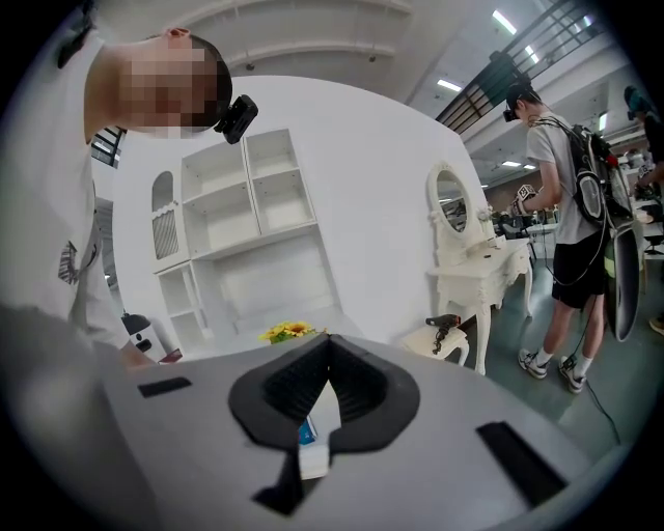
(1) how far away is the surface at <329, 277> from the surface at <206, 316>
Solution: 29.3 inches
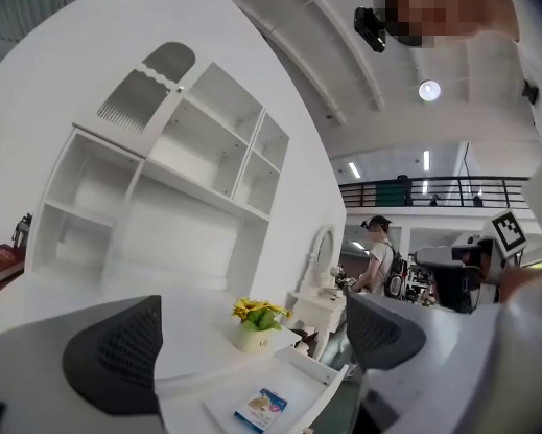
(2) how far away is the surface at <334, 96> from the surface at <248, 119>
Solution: 199.0 inches
